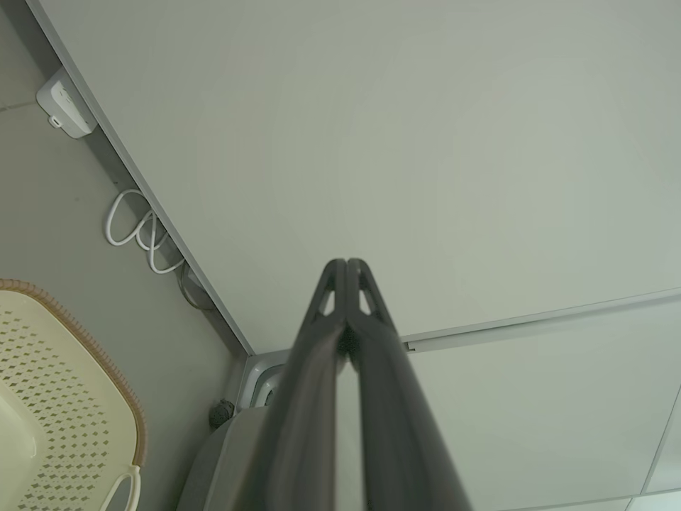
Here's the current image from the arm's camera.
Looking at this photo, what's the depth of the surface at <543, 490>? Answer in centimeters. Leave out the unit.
139.6
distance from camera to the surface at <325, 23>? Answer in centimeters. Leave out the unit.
51.7
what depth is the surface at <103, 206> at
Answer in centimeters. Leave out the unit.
67.1
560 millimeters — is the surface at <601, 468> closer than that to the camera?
no
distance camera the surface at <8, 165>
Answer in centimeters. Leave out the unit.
51.2
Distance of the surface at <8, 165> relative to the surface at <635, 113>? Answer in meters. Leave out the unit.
1.024
